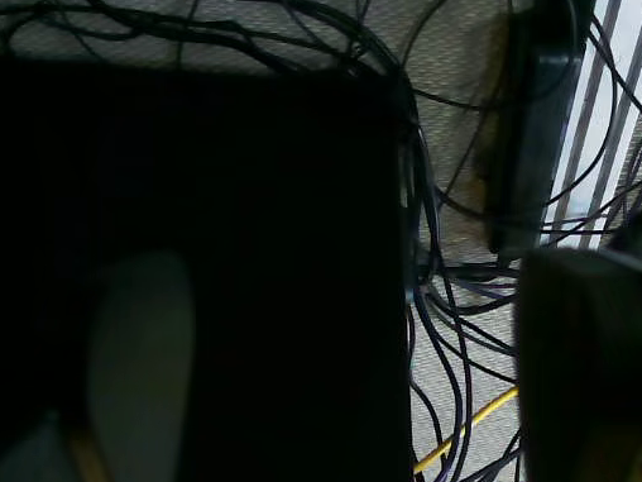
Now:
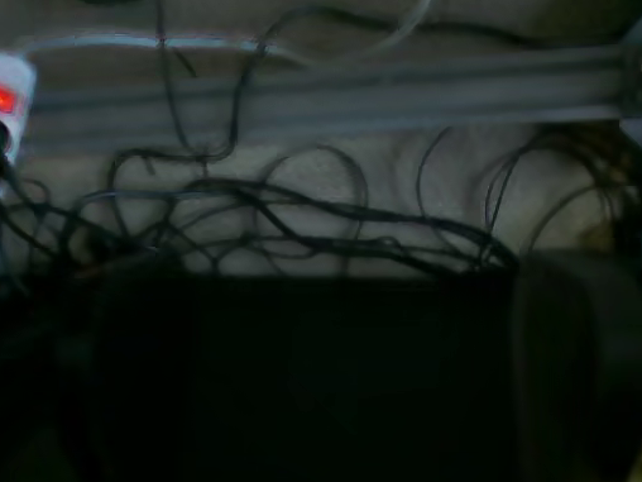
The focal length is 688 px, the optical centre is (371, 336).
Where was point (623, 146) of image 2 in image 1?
out of view
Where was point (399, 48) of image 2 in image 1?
out of view
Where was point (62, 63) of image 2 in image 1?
out of view
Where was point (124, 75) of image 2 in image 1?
out of view
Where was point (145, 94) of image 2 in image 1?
out of view
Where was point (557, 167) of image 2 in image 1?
out of view
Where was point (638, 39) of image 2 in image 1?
out of view
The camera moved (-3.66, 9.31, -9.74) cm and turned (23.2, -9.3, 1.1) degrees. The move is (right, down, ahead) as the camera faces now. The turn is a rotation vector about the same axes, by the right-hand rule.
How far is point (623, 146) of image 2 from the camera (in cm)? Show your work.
Match in image 1: out of view, so can't triangulate
Depth ~ 66.6 cm
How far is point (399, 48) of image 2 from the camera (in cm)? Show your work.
Match in image 1: out of view, so can't triangulate
Depth ~ 69.0 cm
